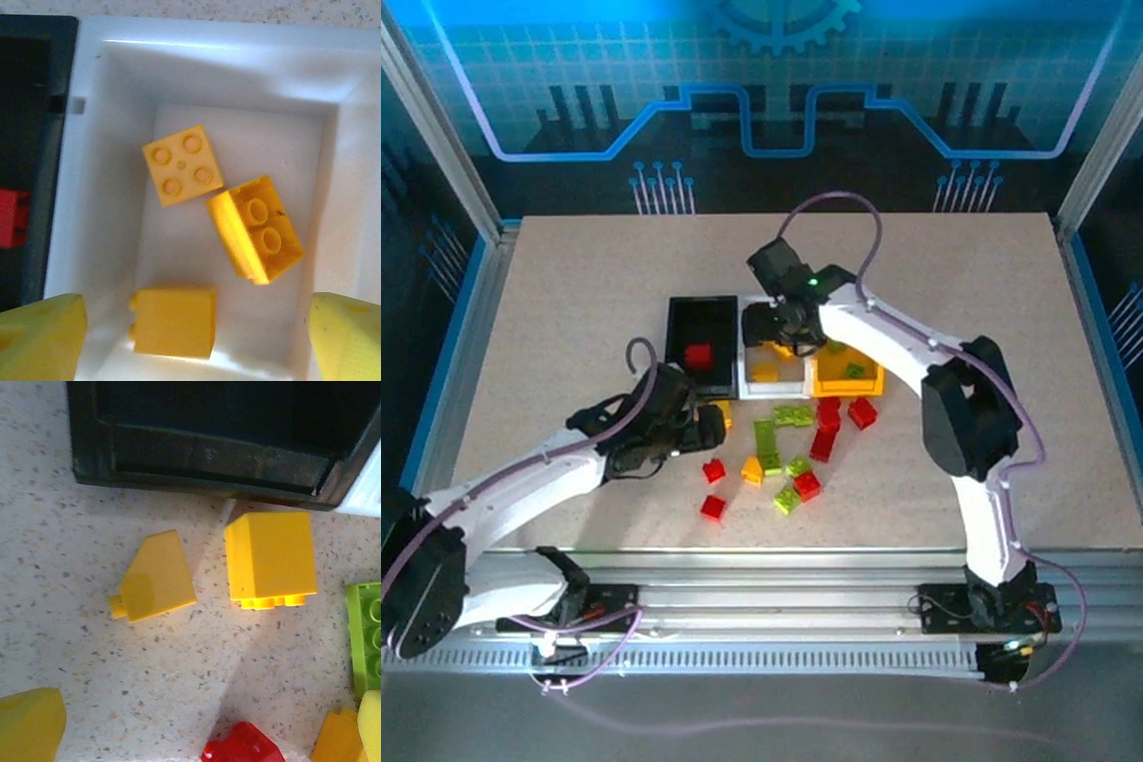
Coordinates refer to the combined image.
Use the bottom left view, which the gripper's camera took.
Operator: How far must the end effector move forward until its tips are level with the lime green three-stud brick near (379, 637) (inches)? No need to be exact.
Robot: 3 inches
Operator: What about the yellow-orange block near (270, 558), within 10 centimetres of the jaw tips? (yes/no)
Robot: Yes
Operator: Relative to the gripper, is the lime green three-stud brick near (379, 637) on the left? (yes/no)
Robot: No
